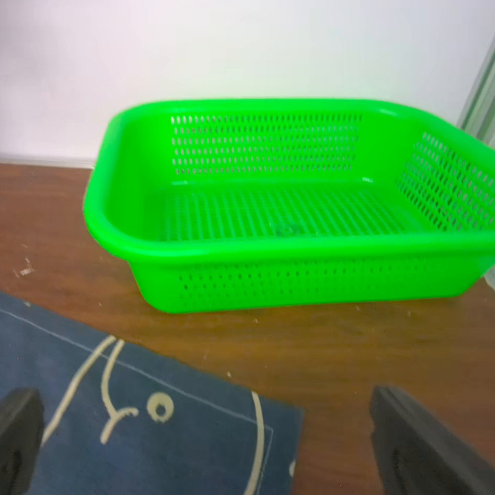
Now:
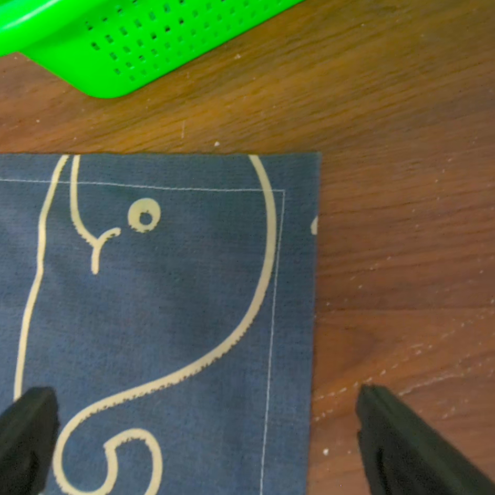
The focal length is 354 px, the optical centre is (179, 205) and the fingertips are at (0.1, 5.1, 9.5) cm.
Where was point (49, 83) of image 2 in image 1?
[118, 283]
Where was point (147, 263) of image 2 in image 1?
[151, 449]
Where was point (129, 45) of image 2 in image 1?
[198, 285]
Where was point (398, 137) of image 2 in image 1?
[359, 422]
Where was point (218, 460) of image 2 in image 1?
out of view
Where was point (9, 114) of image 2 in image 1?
[80, 291]
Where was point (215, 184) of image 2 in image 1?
[221, 404]
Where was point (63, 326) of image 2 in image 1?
[56, 483]
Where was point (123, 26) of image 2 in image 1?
[202, 275]
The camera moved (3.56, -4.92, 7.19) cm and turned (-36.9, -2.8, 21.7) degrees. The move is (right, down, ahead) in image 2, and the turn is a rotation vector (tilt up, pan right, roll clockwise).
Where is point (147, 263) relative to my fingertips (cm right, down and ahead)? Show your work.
Match in image 1: (151, 449)
Lens distortion: small, but non-square pixels can throw off triangulation
Depth: about 18.4 cm
Right of the camera: about -1.7 cm
Down from the camera: about 2.8 cm
Offset = (right, down, depth) - fingertips = (-1.7, 2.8, 18.4) - (0.1, 5.1, 9.5) = (-1.8, -2.3, 8.9) cm
Would closing now pinch that exact spot? no
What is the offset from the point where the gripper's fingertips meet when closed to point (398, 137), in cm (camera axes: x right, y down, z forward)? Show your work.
Match in image 1: (359, 422)
Lens distortion: small, but non-square pixels can throw off triangulation
Depth: about 17.4 cm
Right of the camera: about 10.7 cm
Down from the camera: about -3.1 cm
Offset = (right, down, depth) - fingertips = (10.7, -3.1, 17.4) - (0.1, 5.1, 9.5) = (10.6, -8.2, 7.9) cm
Would closing now pinch that exact spot? no
